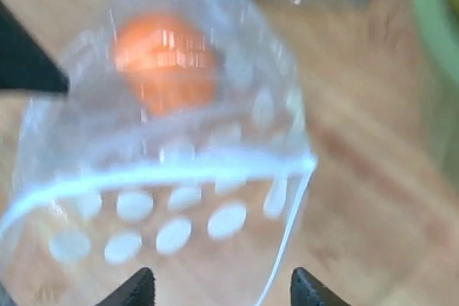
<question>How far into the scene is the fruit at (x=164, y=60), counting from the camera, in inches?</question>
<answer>roughly 11.9 inches</answer>
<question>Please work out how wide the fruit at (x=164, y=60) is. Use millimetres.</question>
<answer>roughly 63 millimetres</answer>
